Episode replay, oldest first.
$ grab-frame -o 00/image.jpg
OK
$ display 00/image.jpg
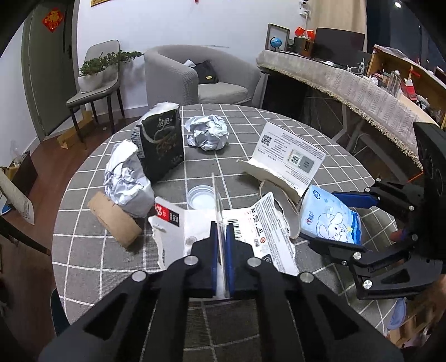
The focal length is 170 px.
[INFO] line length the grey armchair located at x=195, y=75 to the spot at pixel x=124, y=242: 0.794 metres
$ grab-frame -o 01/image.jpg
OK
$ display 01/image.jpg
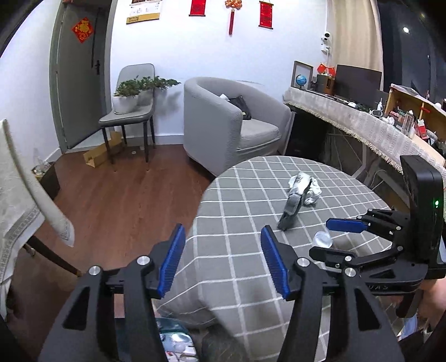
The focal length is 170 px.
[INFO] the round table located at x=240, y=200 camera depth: 0.277 metres
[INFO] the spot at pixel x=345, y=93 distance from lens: 1.157 metres
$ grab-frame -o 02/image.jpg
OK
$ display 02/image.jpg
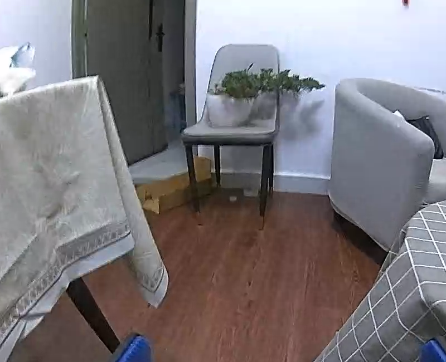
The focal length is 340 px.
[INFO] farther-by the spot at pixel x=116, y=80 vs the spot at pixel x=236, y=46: 0.676 metres
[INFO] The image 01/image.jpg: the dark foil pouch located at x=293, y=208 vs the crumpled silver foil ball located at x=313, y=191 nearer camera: The dark foil pouch
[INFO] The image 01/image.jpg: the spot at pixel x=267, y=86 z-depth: 1.433 metres
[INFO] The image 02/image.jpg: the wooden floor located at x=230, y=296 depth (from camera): 1.088 metres
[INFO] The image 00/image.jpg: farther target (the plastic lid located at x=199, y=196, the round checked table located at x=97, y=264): The plastic lid
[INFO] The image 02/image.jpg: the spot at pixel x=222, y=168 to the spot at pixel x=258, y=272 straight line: 0.890 metres
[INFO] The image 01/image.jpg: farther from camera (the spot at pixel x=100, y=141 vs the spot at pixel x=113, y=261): The spot at pixel x=100, y=141
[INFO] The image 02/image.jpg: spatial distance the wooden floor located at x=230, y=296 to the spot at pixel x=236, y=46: 1.271 metres
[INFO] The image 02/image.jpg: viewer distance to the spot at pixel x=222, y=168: 1.991 metres
